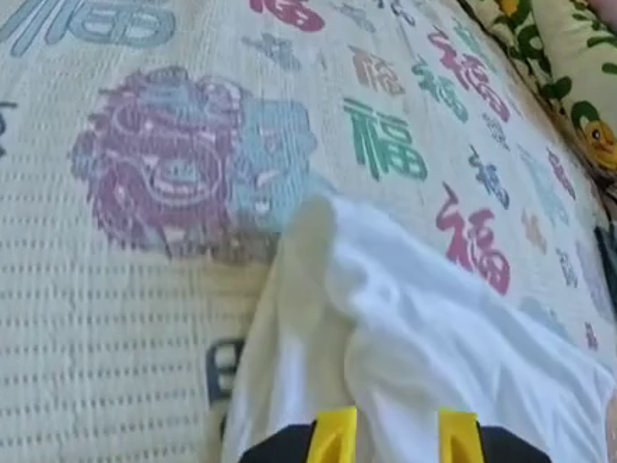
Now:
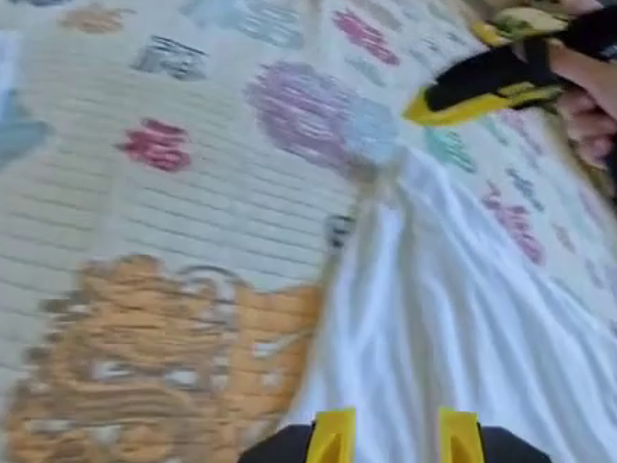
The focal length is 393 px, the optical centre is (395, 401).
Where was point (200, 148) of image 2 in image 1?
[0, 305]
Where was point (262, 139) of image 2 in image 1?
[95, 239]
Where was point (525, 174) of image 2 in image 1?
[489, 155]
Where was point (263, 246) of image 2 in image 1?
[117, 447]
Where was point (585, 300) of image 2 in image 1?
[557, 313]
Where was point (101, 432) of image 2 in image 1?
out of view
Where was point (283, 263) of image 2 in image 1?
out of view
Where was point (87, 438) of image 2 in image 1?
out of view
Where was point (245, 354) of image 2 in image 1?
out of view
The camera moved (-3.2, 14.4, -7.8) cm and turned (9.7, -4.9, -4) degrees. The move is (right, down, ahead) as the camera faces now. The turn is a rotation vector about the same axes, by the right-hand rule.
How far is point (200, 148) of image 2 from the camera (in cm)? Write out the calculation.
Same point in image 1: (0, 305)
Lens distortion: too large to triangulate
Depth by eye ~ 22.6 cm
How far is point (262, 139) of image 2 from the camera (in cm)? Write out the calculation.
Same point in image 1: (95, 239)
Lens distortion: too large to triangulate
Depth by eye ~ 26.4 cm
